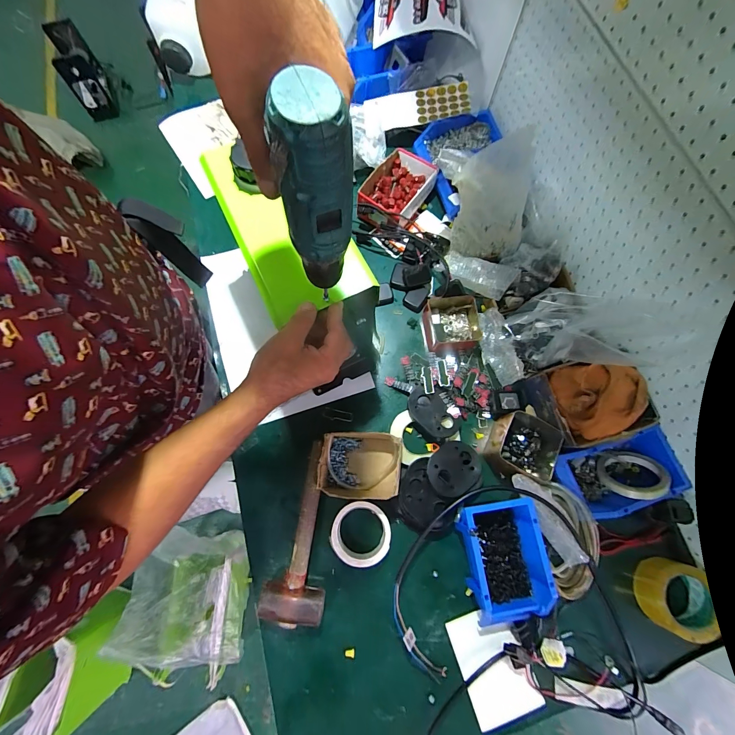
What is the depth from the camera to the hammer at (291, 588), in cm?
54.6
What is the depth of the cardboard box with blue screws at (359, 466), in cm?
56.5
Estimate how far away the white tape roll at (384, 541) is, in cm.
54.8
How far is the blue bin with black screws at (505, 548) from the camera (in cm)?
52.4
